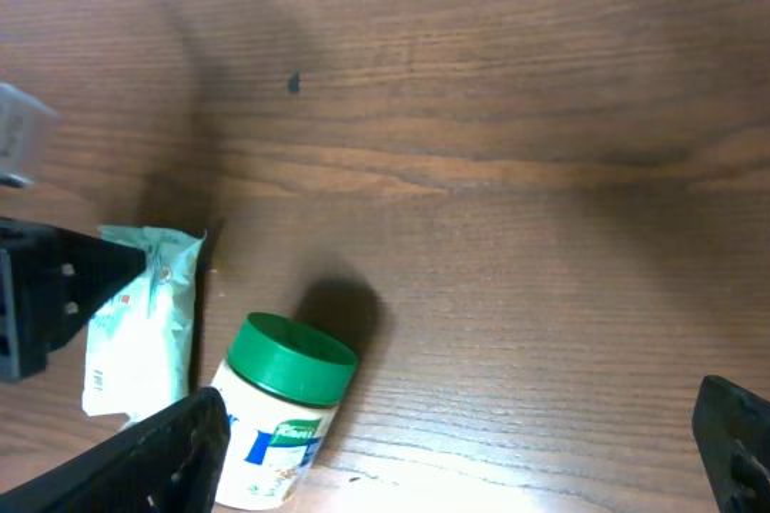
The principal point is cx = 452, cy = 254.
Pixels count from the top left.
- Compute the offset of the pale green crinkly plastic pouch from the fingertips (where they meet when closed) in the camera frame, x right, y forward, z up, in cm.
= (-19.9, 19.8, -1.2)
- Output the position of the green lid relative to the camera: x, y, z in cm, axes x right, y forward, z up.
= (-7.7, 22.7, -5.3)
